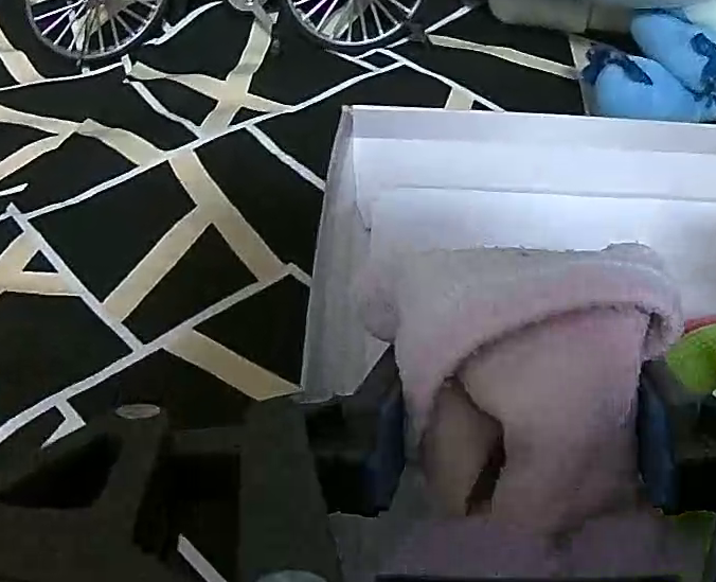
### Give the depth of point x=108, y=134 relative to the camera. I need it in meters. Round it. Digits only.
0.27

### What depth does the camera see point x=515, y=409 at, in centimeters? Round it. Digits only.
12

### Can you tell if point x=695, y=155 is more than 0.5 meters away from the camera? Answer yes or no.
No

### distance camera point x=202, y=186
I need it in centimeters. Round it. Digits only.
25

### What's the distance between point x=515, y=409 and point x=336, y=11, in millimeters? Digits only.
250

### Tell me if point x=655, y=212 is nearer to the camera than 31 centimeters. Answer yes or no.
Yes

